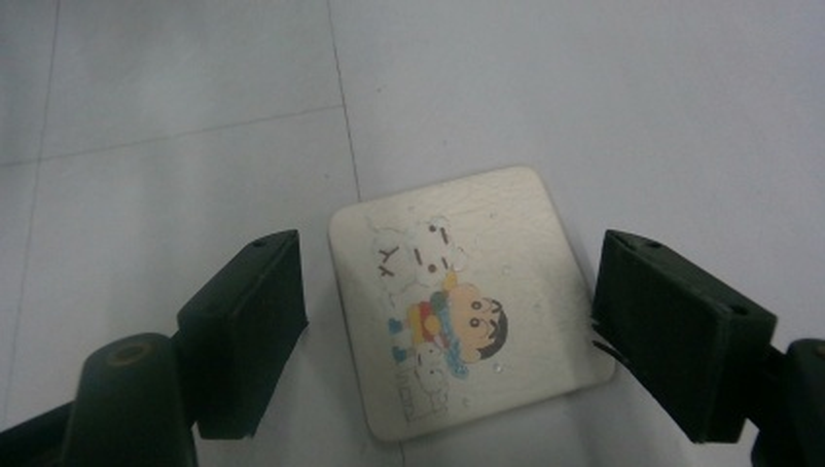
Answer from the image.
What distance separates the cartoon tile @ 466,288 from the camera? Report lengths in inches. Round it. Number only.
4

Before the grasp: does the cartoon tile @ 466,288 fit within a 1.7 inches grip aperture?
No

